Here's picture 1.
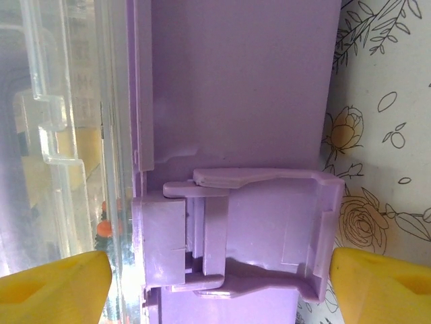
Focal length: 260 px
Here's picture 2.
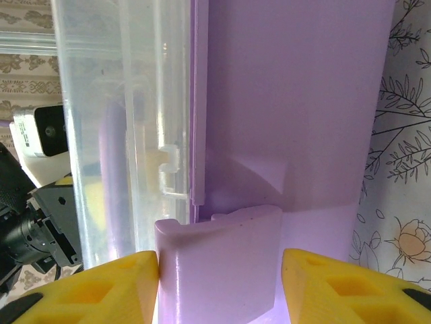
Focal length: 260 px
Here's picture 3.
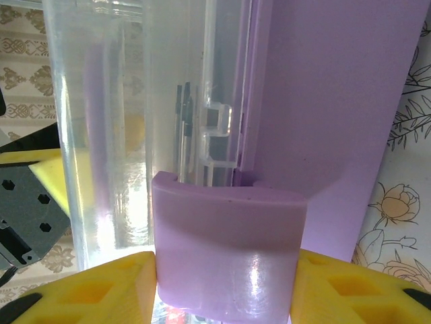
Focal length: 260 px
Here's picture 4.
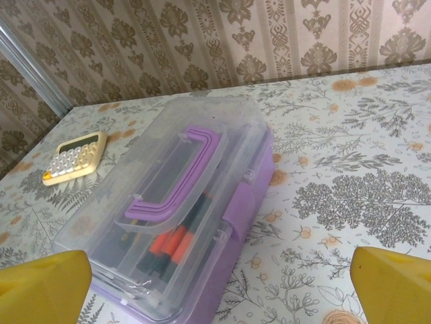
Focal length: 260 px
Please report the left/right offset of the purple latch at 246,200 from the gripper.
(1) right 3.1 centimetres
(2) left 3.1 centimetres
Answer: (1)
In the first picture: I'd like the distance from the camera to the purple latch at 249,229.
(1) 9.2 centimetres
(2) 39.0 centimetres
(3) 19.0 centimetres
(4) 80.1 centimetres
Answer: (1)
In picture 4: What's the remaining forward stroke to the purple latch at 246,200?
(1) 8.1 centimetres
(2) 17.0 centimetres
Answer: (2)
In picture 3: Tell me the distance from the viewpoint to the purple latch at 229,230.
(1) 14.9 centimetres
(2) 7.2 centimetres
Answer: (2)
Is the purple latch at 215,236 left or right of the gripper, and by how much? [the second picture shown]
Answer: left 0.2 centimetres
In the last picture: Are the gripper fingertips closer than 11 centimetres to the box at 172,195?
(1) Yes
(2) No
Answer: (2)
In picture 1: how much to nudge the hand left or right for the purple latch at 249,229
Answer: right 1.0 centimetres
